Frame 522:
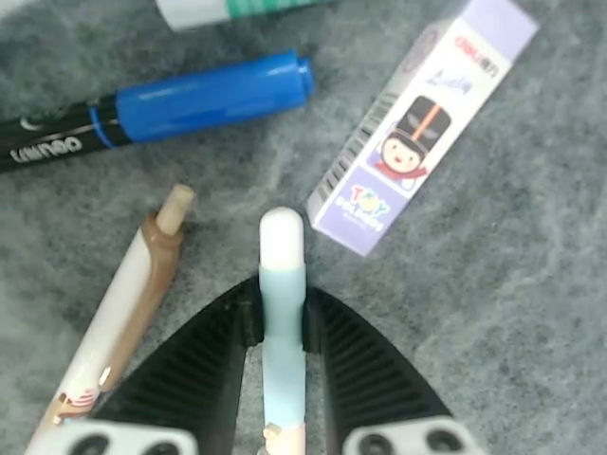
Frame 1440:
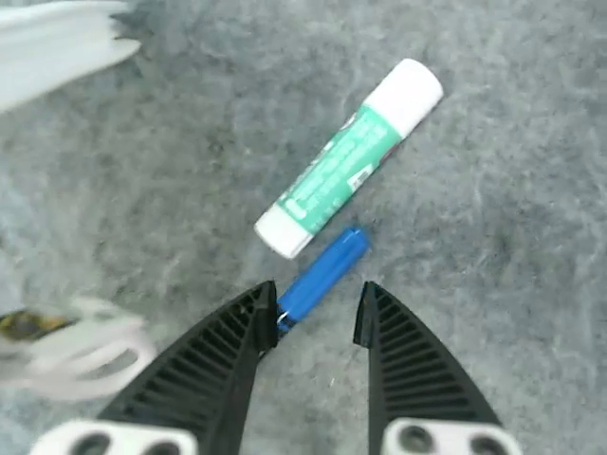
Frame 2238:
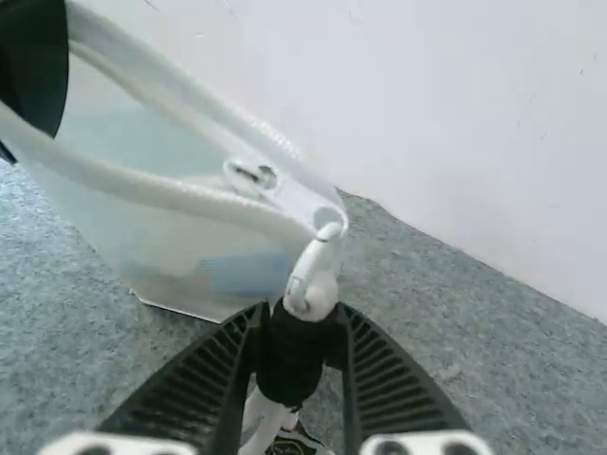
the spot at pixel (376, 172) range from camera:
458 mm
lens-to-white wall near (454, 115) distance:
388 mm
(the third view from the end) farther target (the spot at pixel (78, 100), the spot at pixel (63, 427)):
the spot at pixel (78, 100)
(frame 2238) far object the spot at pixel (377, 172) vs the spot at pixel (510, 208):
the spot at pixel (377, 172)
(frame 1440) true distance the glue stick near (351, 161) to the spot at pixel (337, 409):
94 mm
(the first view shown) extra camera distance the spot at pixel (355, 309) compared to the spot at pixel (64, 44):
24 mm
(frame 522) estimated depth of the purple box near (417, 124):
95 mm
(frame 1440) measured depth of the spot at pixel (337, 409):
164 mm
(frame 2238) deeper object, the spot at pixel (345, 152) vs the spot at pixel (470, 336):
the spot at pixel (345, 152)
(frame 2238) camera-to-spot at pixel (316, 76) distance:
475 mm
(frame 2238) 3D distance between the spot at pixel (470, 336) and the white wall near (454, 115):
197 mm
